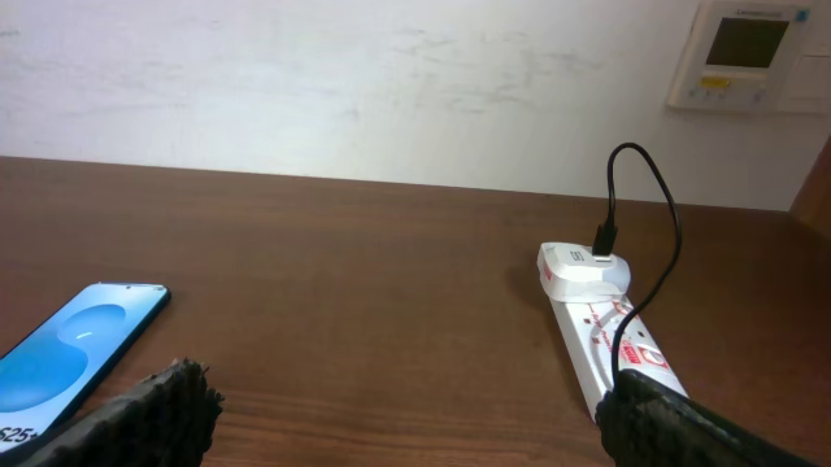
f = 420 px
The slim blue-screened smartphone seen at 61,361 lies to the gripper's left.
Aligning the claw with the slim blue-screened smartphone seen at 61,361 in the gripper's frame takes 9.8 in to the left and 5.3 in down.
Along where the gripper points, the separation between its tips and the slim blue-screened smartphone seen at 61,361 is 6.2 in.
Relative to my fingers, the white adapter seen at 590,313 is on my right.
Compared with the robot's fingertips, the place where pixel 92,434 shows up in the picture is lower.
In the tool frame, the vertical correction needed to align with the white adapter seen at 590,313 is 5.2 in down.
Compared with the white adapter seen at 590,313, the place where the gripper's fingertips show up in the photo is lower.
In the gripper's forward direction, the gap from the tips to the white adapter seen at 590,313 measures 8.5 in.
